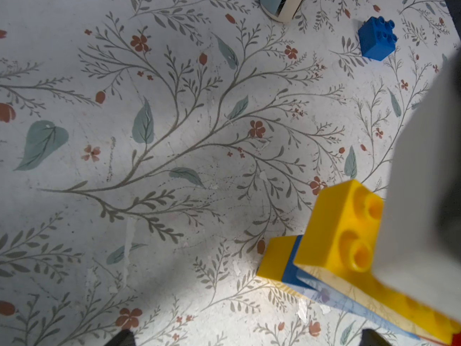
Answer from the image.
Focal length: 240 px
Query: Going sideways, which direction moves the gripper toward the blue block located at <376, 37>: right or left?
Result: Right.
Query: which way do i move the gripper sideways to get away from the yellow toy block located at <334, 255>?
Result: Left.
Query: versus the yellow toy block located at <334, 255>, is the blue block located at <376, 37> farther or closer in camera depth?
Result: Farther.
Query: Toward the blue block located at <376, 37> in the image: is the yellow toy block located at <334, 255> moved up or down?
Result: Up.
